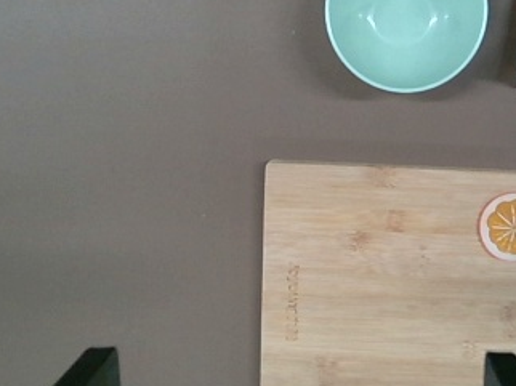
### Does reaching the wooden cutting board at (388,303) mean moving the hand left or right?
right

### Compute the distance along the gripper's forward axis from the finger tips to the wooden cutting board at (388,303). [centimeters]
~35.4 centimeters

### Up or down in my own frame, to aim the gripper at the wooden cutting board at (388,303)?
down

